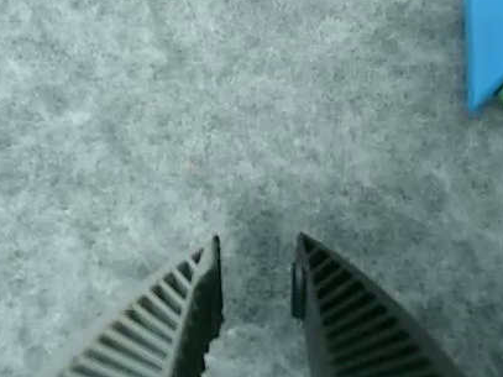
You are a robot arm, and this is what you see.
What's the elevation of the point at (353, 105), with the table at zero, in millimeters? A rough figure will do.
0

